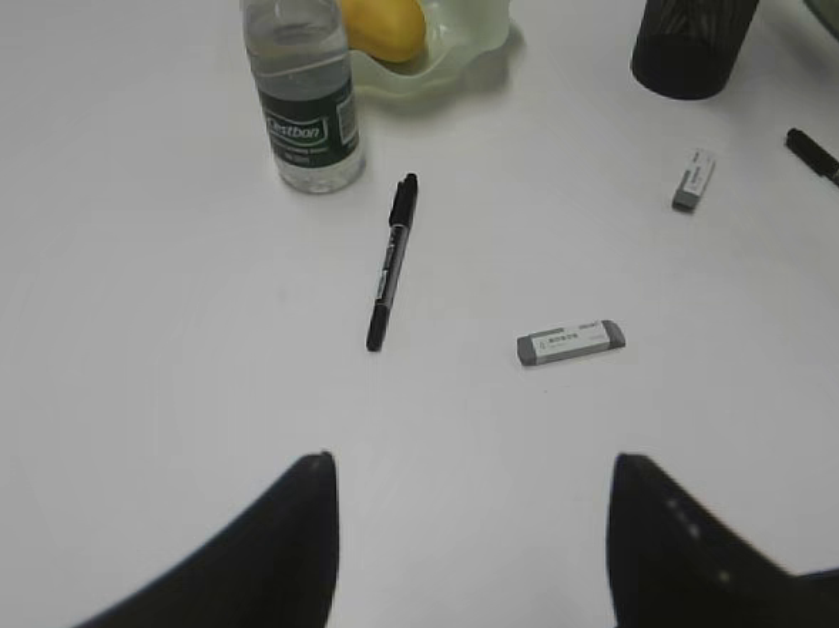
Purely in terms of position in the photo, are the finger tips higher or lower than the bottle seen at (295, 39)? In the photo, the finger tips appear lower than the bottle seen at (295, 39).
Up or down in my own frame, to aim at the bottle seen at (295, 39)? It has to go up to point at the bottle seen at (295, 39).
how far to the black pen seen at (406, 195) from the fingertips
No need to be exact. Looks like 368 mm.
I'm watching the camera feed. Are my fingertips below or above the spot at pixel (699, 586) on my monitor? In the picture, the fingertips are above the spot at pixel (699, 586).
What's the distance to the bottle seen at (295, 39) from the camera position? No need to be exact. About 388 mm.
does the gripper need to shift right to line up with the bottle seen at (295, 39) No
